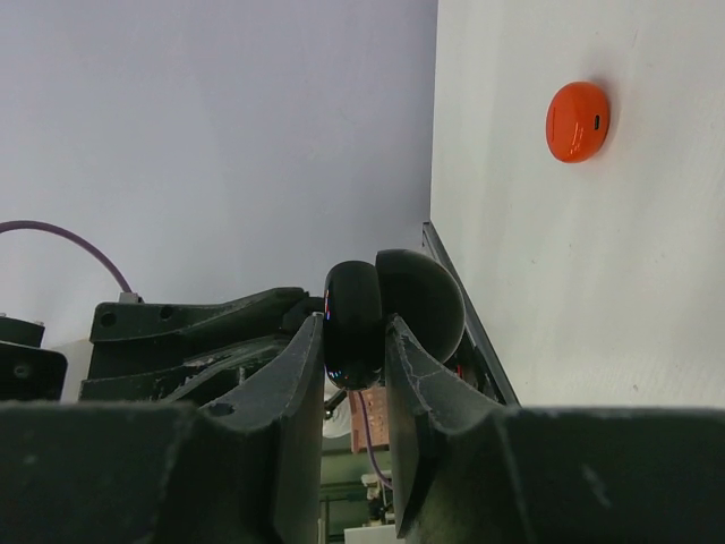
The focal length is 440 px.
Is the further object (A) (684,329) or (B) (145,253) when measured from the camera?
(B) (145,253)

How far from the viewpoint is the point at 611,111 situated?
0.26 m

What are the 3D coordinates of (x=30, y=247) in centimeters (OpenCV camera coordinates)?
(-64.0, -5.0, 84.2)

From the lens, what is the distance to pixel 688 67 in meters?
0.20

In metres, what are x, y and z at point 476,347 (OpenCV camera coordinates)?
(0.141, 0.092, 0.548)

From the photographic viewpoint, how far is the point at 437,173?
2.385 ft

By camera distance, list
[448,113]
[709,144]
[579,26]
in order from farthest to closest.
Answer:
1. [448,113]
2. [579,26]
3. [709,144]

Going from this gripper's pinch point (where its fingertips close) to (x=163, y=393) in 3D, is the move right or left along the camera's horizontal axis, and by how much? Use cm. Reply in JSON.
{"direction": "left", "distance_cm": 8.9}

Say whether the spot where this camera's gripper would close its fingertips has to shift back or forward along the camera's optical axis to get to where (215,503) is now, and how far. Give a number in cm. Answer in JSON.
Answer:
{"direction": "back", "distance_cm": 10.4}

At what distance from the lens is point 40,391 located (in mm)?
222

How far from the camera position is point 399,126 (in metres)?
0.76

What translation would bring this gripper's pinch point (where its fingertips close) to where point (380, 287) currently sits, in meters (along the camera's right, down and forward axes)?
(0.008, -0.012, 0.001)

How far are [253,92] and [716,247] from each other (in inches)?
26.95

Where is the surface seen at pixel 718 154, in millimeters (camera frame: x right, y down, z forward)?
(152, -51, 187)

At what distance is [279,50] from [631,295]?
0.63 meters

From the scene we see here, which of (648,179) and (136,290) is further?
(136,290)

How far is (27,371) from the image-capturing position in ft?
0.72

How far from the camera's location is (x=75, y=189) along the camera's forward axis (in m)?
0.79

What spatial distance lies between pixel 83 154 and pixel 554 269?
77.9 cm

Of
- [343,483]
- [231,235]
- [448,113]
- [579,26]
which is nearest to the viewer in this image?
[579,26]

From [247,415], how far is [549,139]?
0.944 ft

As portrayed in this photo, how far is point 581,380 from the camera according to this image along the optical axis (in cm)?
31.7

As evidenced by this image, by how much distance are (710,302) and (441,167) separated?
53.1 cm

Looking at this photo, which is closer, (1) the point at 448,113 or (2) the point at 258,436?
(2) the point at 258,436

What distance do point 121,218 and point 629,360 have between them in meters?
0.84

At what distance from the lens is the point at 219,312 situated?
0.20m

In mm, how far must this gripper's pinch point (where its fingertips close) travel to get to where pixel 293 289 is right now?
43
